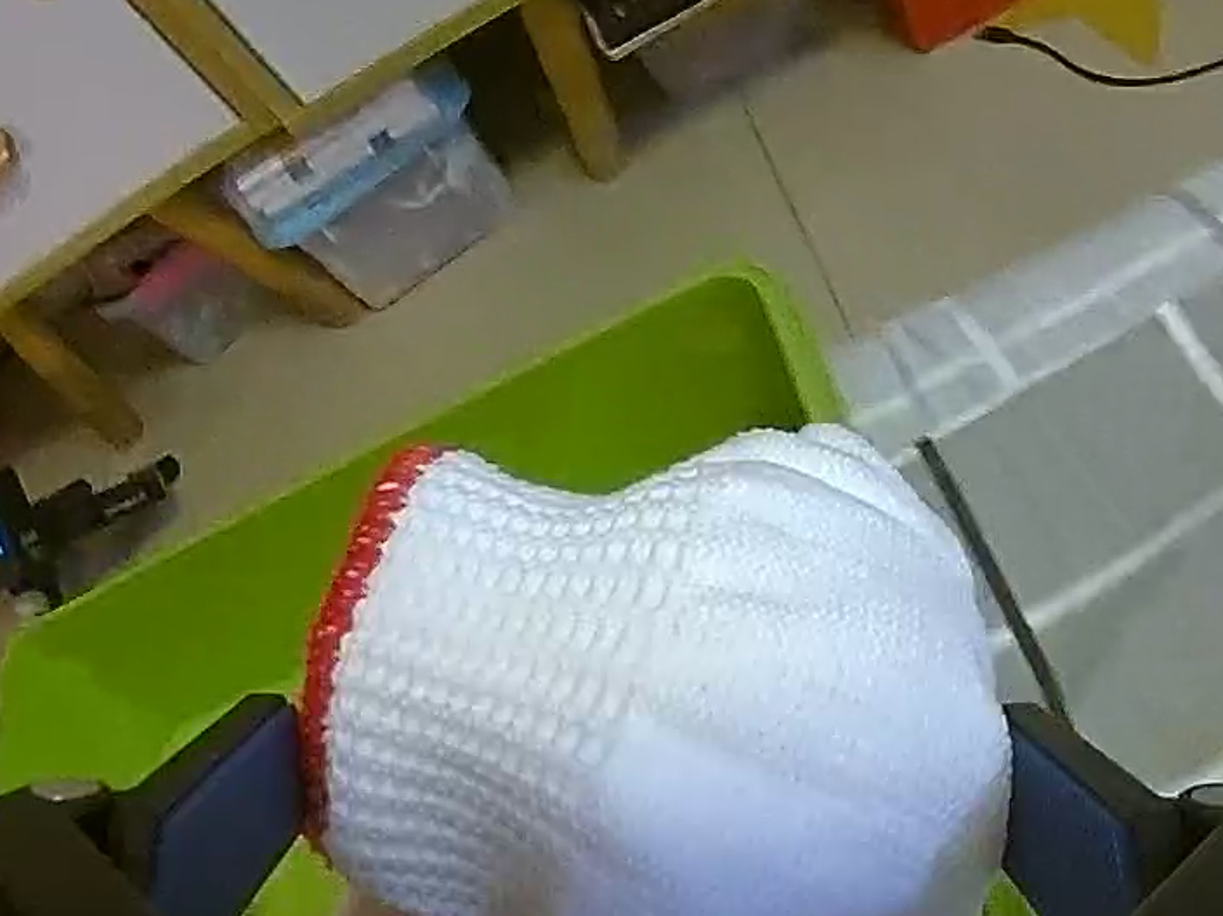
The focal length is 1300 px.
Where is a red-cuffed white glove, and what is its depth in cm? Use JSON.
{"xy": [660, 691], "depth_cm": 11.1}
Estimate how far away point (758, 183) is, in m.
0.865
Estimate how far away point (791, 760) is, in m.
0.110
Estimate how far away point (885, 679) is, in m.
0.115
